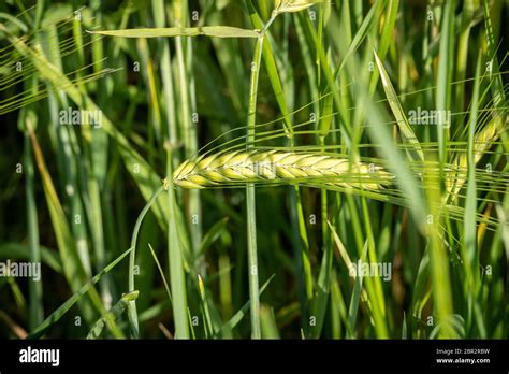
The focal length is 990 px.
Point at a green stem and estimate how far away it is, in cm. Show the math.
Location: (252, 200)
Opposite edges: (252, 337), (261, 34)
Apparent size = sqrt((261 - 252)^2 + (337 - 34)^2) = 303 px
Physical size ≈ 12.3 cm
Distance = focal length * physical size / apparent size = 990 * 12.3 / 303 = 40.2 cm
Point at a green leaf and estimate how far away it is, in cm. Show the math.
Location: (182, 32)
Opposite edges: (89, 32), (257, 32)
Apparent size = 257 - 89 = 168 px
Physical size ≈ 6.5 cm
Distance = focal length * physical size / apparent size = 990 * 6.5 / 168 = 38.3 cm
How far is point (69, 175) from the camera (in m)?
0.475
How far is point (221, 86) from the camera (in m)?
0.541
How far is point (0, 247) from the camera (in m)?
0.525
